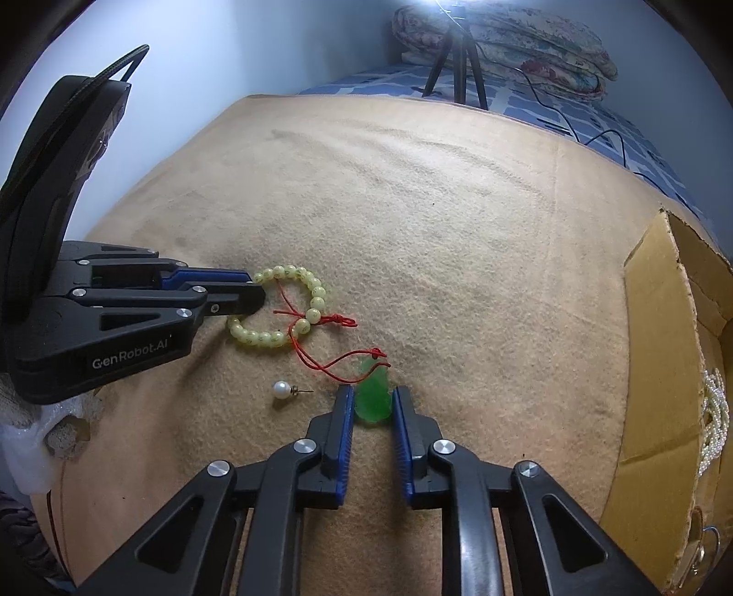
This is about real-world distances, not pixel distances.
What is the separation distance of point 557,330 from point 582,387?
36 mm

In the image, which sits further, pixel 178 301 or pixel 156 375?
pixel 156 375

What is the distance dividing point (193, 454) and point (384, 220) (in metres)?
0.184

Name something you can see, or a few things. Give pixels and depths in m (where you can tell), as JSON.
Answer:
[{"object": "red cord", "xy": [330, 362]}, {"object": "green pendant", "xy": [374, 399], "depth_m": 0.122}, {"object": "pearl earring", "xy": [282, 390], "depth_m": 0.123}, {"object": "cardboard box", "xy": [660, 367]}]

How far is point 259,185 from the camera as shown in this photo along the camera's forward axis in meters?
0.228

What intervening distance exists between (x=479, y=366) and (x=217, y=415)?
13.3 cm

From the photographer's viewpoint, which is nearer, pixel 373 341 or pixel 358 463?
pixel 358 463

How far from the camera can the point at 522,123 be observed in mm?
284

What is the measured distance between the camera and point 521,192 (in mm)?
196

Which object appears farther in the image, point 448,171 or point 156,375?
point 448,171

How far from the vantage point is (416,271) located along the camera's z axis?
159 mm

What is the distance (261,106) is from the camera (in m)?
0.381

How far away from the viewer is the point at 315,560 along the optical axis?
0.282 feet

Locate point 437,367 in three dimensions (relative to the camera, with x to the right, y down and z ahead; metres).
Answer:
(0.033, 0.023, 0.128)

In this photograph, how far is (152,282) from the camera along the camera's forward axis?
124 mm

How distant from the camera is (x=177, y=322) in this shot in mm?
90

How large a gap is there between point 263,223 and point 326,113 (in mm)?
254

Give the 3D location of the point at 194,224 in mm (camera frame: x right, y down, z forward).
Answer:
(-158, -86, 211)
